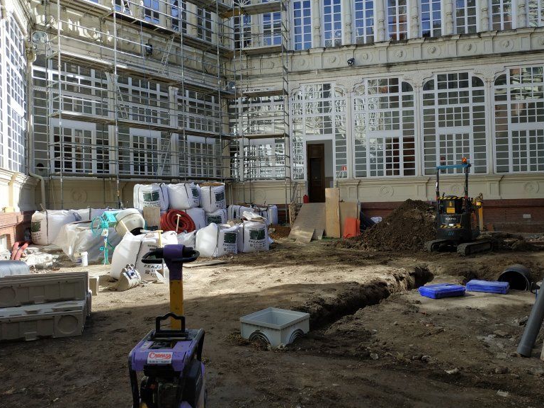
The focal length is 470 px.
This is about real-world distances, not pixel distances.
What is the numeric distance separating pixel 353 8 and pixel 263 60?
4.23 meters

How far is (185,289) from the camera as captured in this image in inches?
308

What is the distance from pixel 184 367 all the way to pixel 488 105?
1810 cm

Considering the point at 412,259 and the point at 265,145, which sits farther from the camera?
the point at 265,145

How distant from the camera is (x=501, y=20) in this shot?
17.8 meters

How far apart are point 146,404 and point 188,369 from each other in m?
0.29

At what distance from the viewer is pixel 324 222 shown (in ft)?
54.7

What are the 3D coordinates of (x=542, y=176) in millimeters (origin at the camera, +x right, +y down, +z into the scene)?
(9887, -1022, 17138)

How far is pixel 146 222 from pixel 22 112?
15.3 ft

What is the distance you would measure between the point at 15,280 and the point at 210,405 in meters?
3.14

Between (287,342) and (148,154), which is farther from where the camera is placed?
(148,154)

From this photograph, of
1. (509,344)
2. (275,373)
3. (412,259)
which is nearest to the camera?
(275,373)

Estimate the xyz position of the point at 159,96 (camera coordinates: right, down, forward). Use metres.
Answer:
(-4.16, -3.97, 17.40)

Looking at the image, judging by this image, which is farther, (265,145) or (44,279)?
(265,145)

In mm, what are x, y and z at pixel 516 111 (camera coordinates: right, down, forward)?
(9182, -3469, 17590)

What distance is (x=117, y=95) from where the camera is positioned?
15.3 meters

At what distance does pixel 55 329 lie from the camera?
511cm

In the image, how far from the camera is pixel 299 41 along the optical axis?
19510 mm

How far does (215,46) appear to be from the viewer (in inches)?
726

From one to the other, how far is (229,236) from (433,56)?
459 inches

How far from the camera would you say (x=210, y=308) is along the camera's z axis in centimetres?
646

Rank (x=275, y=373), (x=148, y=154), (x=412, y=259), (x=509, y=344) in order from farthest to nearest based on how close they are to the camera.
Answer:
(x=148, y=154)
(x=412, y=259)
(x=509, y=344)
(x=275, y=373)

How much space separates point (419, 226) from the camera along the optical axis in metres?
13.7
